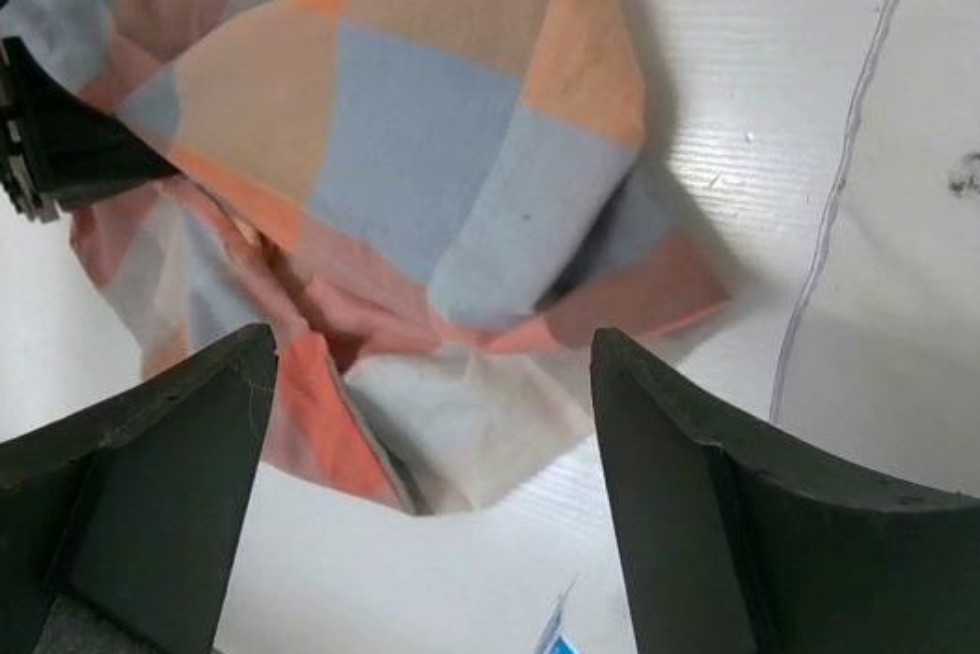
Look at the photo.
(1) On which side should I place a label so it sits over the pillow at 945,276, right or left?
Solution: Right.
(2) Want the pillow at 945,276 farther from the image centre? Push it from which side, left or right?
Solution: Left.
